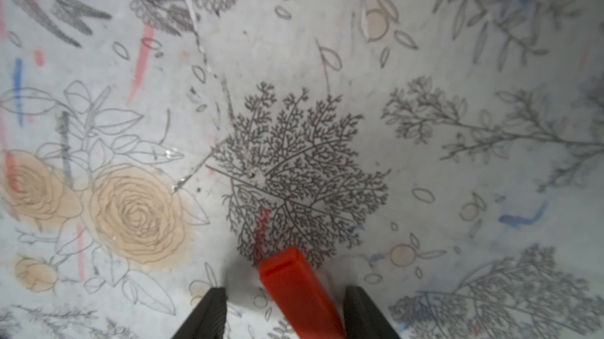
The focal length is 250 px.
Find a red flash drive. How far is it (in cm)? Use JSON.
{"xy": [289, 280], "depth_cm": 8.9}
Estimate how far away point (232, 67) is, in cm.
7.6
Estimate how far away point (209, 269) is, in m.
0.098
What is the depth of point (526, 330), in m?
0.096
